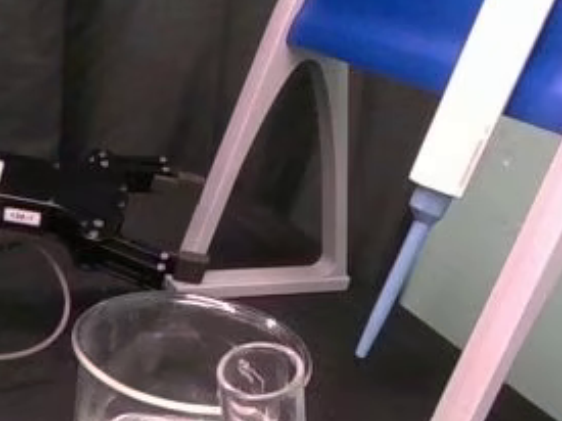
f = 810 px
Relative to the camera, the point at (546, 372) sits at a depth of 95.7 centimetres.
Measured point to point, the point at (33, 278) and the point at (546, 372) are 62.0 centimetres apart.
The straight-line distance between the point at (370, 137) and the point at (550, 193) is 67.0 centimetres.
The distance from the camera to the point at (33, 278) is 60.3 centimetres.
